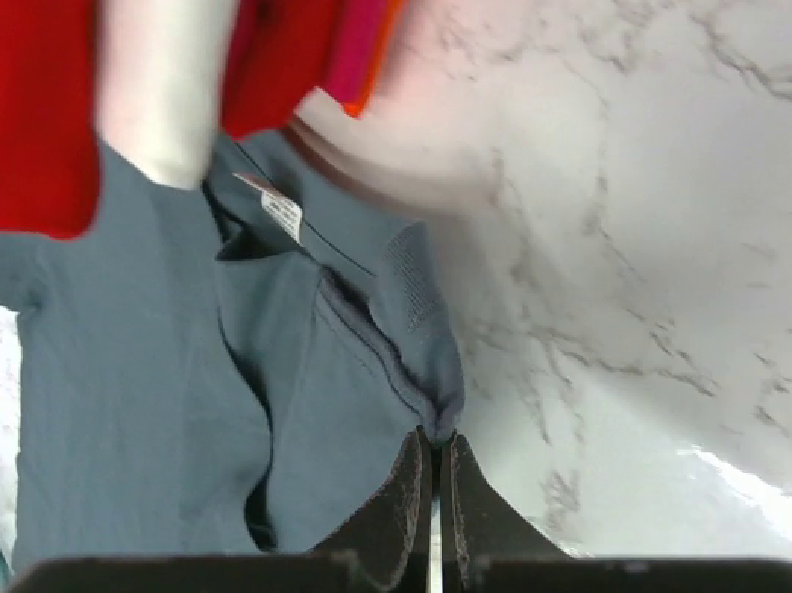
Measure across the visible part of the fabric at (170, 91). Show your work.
Actual size: about 2.7 cm
Edge pixels: (98, 87), (219, 95)
Apparent size = sqrt((219 - 98)^2 + (95 - 87)^2) = 121 px
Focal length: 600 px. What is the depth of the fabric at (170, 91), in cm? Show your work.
Distance = focal length * actual size / apparent size = 600 * 2.7 / 121 = 13.4 cm
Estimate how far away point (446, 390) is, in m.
0.153
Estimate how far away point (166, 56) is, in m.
0.123
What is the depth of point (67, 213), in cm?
14.8
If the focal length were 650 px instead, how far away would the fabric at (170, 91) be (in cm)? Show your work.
Distance = focal length * actual size / apparent size = 650 * 2.7 / 121 = 14.5 cm
